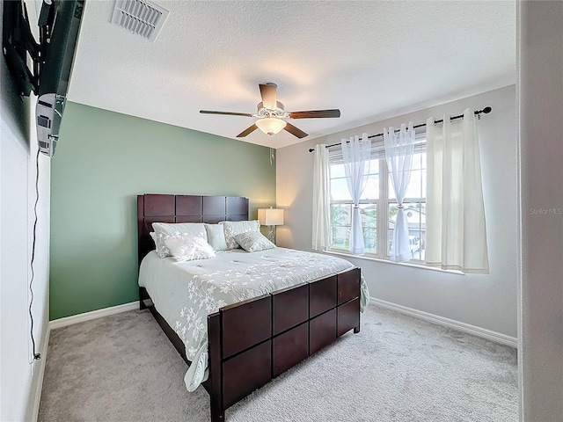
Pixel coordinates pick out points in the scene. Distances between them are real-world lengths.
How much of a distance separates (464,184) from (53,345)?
14.2 feet

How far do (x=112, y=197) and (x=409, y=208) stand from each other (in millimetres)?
3710

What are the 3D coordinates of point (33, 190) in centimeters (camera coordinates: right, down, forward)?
(-154, -13, 154)

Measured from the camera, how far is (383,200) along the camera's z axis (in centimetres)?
332

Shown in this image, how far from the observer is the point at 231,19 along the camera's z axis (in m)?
1.62

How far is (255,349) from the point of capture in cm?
172

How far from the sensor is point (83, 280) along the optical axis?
289 cm

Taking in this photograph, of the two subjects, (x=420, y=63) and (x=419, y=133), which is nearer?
(x=420, y=63)

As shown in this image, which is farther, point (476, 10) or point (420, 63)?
point (420, 63)

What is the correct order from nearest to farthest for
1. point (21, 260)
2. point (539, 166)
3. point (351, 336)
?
point (539, 166) < point (21, 260) < point (351, 336)

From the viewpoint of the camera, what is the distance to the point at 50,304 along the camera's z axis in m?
2.68

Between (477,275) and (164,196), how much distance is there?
3.85 m

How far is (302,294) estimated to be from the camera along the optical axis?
2037mm

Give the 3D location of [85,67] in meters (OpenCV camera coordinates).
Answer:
(-1.67, -1.23, 2.12)

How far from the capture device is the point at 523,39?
1.54 ft

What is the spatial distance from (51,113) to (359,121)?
330 centimetres

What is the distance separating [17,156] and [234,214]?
10.5 feet

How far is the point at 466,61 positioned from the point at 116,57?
287 centimetres

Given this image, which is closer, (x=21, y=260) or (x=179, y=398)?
(x=21, y=260)

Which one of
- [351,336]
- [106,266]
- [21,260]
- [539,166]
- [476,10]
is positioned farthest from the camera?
[106,266]

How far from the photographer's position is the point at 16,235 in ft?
3.26

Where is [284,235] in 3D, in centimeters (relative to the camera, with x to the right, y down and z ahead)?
(6, 46, 474)

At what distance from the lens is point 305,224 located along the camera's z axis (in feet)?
14.3
